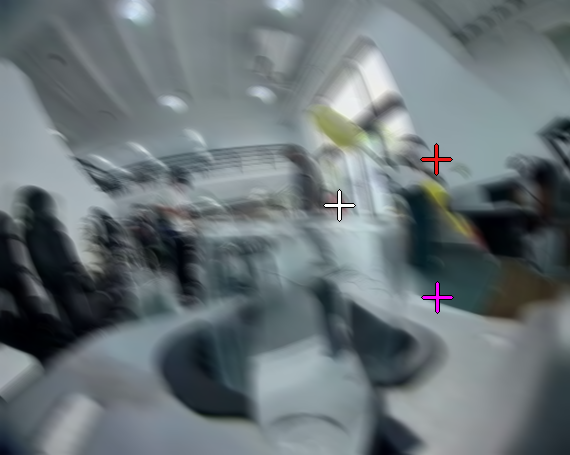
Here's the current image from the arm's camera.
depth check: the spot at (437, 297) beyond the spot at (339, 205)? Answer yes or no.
No.
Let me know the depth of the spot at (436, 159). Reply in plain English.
The camera is separated from the spot at (436, 159) by 167 centimetres.
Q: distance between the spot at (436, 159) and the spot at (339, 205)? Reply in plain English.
The spot at (436, 159) and the spot at (339, 205) are 273 centimetres apart.
